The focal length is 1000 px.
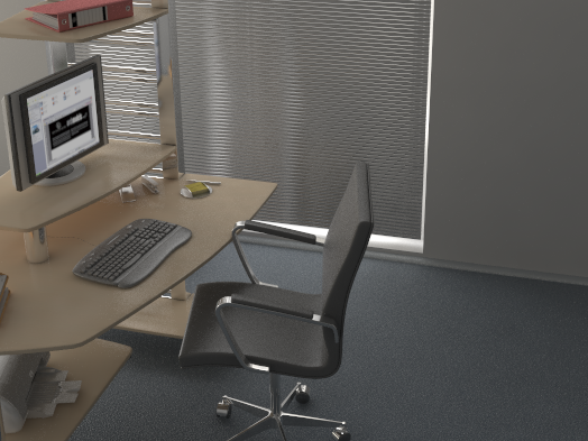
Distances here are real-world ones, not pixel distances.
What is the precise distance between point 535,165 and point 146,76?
2.00 m

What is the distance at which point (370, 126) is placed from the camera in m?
4.87

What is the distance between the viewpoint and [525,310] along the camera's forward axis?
15.2ft

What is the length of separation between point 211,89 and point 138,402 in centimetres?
171

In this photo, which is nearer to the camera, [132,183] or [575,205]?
[132,183]

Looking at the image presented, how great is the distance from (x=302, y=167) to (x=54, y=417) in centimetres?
202

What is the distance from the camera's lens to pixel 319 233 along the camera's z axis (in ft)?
17.1

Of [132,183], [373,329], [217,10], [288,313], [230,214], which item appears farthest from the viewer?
[217,10]

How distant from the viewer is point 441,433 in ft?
12.7

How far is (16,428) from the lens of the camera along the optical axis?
343 centimetres

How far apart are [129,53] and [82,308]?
6.87ft

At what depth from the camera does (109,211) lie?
3.95 meters

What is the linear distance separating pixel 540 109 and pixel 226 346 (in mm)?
1980

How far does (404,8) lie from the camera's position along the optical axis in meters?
4.57

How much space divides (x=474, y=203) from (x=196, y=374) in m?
1.59

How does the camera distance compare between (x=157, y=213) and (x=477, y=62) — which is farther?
(x=477, y=62)

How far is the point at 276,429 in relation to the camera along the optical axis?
12.4 ft

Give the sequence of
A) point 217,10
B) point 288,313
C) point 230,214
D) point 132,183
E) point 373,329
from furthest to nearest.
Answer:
point 217,10 > point 373,329 > point 132,183 > point 230,214 > point 288,313

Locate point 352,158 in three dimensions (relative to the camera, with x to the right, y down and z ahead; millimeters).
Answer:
(295, -310, 4978)

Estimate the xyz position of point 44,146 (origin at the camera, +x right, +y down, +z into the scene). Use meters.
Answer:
(-0.93, -0.28, 3.69)

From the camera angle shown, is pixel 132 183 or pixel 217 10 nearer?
pixel 132 183

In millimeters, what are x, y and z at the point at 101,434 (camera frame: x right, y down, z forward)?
(-737, 817, 3882)

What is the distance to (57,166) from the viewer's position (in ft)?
12.4
